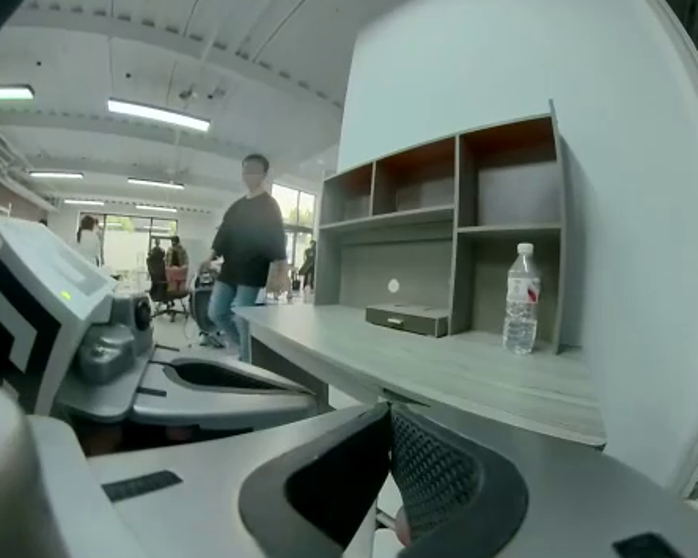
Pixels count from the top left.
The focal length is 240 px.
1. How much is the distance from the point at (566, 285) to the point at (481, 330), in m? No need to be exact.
0.26 metres
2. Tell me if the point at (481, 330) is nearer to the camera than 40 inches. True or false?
True
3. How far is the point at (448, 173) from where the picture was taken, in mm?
687 millimetres
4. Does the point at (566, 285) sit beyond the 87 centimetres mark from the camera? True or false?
False
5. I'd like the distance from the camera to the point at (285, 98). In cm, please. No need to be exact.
231 centimetres
